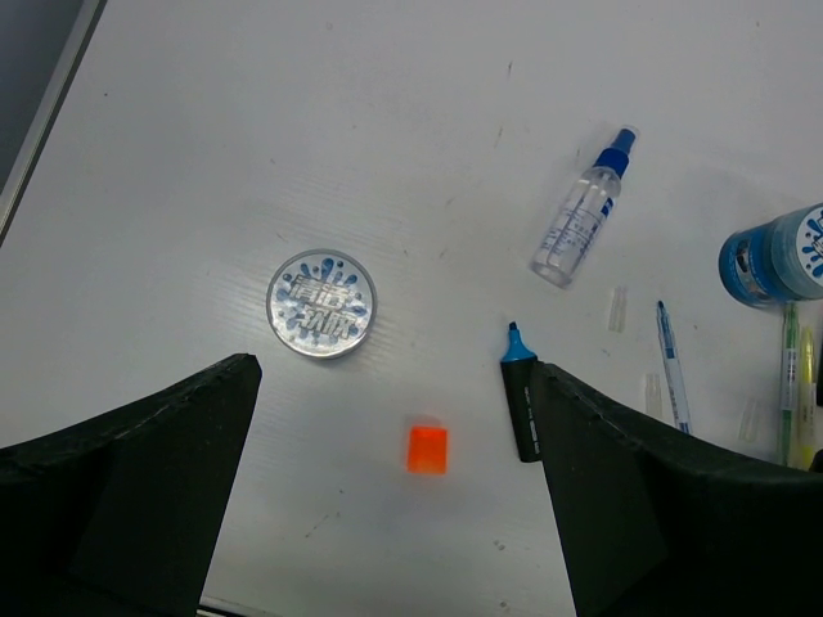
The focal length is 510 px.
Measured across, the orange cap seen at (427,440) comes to 3 cm.
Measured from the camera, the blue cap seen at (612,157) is 37 cm away.
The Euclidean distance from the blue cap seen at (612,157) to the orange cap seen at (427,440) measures 25 cm.
